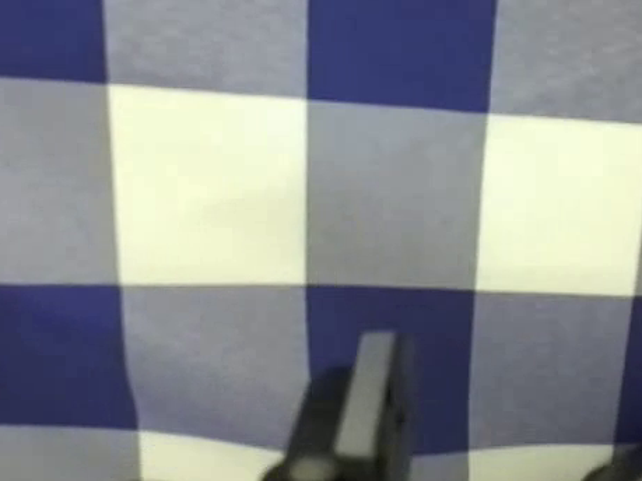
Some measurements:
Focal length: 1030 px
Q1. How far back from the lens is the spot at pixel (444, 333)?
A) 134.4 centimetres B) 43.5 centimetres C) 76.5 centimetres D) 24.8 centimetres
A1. D

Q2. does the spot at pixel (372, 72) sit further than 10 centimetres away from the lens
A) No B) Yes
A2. B

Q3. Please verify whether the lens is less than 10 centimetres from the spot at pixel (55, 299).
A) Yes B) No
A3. B

